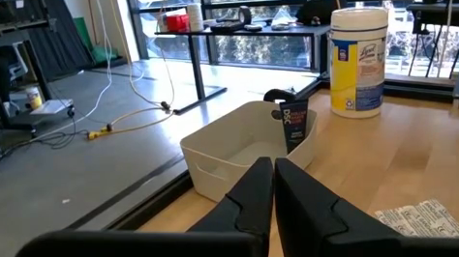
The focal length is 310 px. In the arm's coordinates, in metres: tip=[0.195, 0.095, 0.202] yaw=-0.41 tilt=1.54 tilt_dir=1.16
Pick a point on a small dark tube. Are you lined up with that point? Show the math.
Small dark tube: pixel (293, 109)
Where the gripper would land if lowered vertically: below the picture
Offset right in the picture ≈ 0.061 m
Offset up in the picture ≈ 0.364 m
Picture right, in the arm's axes = (cos(yaw), sin(yaw)) = (cos(-0.41), sin(-0.41)) = (0.917, -0.399)
Picture up, in the arm's axes = (-sin(yaw), cos(yaw)) = (0.399, 0.917)
Move = offset right × picture right + offset up × picture up = 0.061 × (0.917, -0.399) + 0.364 × (0.399, 0.917) = (0.201, 0.309) m
Goal = tip + move = (0.195, 0.095) + (0.201, 0.309) = (0.396, 0.404) m
Length of the move = √(0.201² + 0.309²) = 0.369 m
Lined up (within 0.02 m)? 0.369 ≥ 0.02, so no
